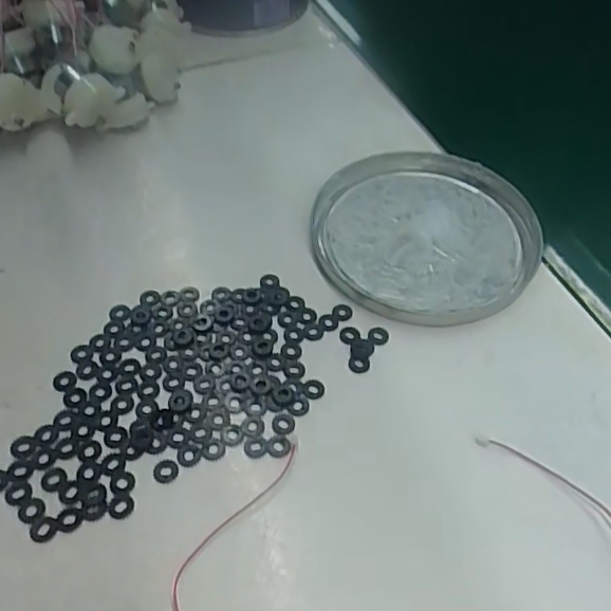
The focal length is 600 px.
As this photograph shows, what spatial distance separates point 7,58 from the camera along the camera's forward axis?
38.7 cm

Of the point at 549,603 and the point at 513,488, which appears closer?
the point at 549,603

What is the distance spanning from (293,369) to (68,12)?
0.277m

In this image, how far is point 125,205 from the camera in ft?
1.221

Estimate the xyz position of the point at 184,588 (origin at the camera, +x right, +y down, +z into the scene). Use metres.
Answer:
(-0.046, 0.108, 0.231)

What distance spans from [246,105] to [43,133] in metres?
0.149

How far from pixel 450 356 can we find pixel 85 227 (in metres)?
0.224

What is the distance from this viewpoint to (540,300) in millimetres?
326

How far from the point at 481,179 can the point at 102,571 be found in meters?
0.304

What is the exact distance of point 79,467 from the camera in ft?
0.863

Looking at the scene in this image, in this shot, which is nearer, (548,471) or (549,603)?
(549,603)

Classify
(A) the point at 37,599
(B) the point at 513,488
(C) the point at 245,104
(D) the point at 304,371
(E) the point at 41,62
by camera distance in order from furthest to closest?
(C) the point at 245,104 > (E) the point at 41,62 > (D) the point at 304,371 > (B) the point at 513,488 > (A) the point at 37,599

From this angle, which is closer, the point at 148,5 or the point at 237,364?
the point at 237,364

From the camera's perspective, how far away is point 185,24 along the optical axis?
45.9cm

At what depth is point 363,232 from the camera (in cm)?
36.3

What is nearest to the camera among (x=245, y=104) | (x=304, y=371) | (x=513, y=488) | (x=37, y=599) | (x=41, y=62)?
(x=37, y=599)

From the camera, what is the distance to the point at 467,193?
15.20 inches

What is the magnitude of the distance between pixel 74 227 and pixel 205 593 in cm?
22.5

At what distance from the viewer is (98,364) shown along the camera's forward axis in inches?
11.66

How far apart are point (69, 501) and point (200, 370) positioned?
0.082m

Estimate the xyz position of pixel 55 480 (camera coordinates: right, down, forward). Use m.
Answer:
(-0.108, 0.075, 0.260)

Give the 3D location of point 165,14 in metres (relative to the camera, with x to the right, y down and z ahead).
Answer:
(-0.105, -0.217, 0.450)

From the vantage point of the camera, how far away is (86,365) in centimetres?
29.5
